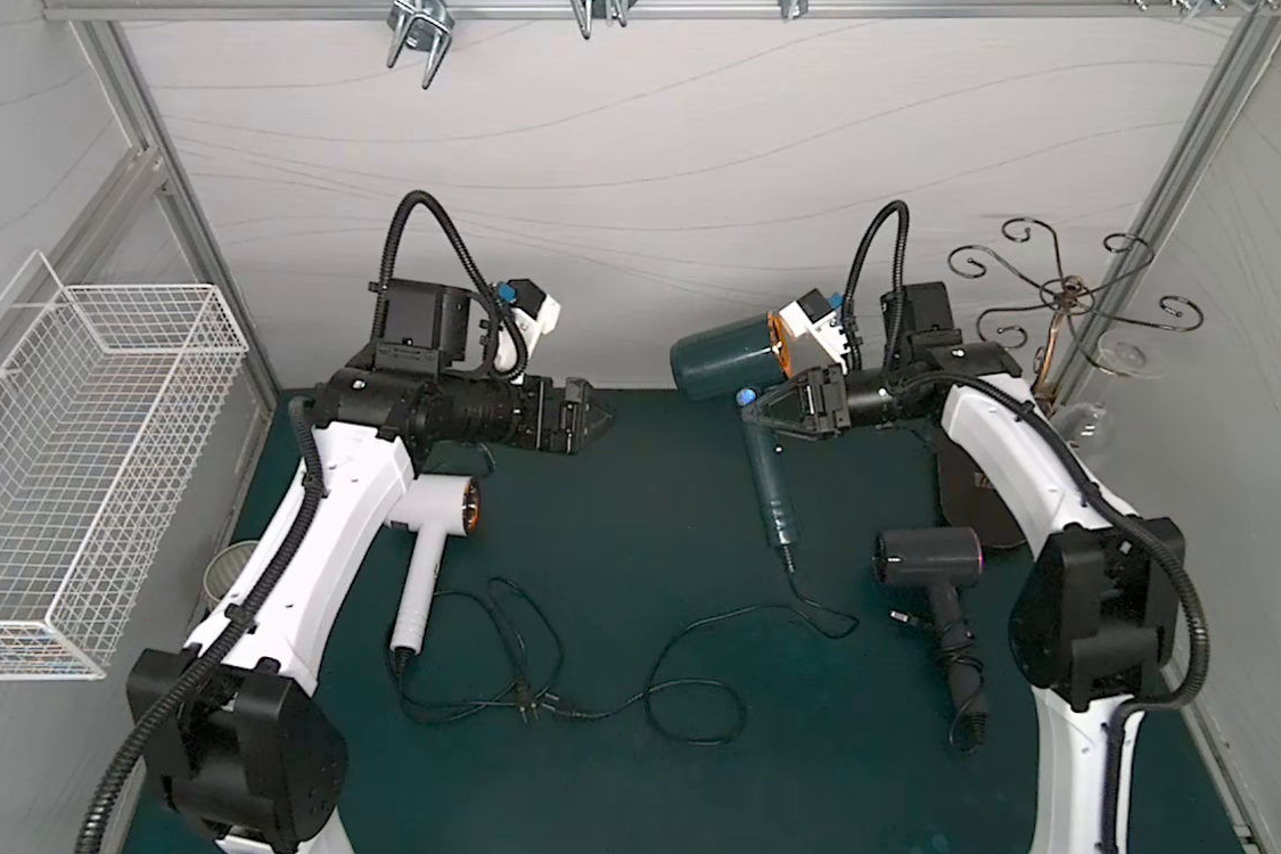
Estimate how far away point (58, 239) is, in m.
0.82
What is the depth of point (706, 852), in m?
0.84
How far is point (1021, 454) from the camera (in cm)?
64.5
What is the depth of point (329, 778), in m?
0.51
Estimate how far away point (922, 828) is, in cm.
84.3
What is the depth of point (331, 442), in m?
0.56
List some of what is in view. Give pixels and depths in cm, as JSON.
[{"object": "green dryer black cord", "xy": [550, 717], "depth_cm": 91.4}, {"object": "metal hook bracket", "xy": [429, 17], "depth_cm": 81.0}, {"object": "white wire basket", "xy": [26, 518], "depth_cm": 70.1}]
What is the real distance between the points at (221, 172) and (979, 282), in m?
0.89
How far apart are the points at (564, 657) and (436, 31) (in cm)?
67.6
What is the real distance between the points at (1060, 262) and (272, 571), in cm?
86.3
